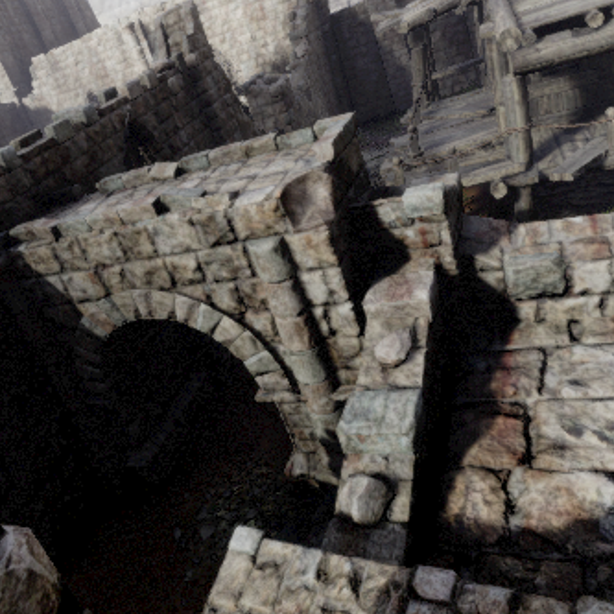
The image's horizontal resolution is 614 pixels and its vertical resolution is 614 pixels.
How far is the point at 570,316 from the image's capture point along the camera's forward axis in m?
7.69

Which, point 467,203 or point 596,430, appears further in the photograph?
point 467,203

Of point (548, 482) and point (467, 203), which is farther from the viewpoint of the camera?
point (467, 203)

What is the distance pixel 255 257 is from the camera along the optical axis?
6.94 metres

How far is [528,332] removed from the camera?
7717 mm

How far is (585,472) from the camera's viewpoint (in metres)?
5.77

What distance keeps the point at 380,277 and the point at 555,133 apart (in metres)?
8.08

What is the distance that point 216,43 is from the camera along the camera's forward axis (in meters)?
30.0

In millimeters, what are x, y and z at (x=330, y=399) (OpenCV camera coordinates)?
(273, 1174, 7832)

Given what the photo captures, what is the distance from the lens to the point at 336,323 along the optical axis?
736 cm

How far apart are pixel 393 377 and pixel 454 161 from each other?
7246 mm

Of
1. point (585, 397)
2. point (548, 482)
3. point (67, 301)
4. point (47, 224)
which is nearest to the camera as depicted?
point (548, 482)

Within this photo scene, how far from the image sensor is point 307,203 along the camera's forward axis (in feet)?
22.4

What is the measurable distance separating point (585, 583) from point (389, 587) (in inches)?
71.9

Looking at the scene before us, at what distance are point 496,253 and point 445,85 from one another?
25981mm

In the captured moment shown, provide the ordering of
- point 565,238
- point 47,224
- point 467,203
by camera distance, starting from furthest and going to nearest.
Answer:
point 467,203
point 47,224
point 565,238

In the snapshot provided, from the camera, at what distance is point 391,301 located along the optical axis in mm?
6927

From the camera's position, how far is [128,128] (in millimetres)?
12545

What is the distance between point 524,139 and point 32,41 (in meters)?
36.4

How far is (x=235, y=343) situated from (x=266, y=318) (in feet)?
2.09

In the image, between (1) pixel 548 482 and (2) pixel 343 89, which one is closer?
(1) pixel 548 482

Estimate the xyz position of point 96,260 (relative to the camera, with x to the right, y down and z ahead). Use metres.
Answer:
(-2.95, -0.66, 7.94)

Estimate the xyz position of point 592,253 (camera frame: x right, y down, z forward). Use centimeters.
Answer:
(329, -66, 725)
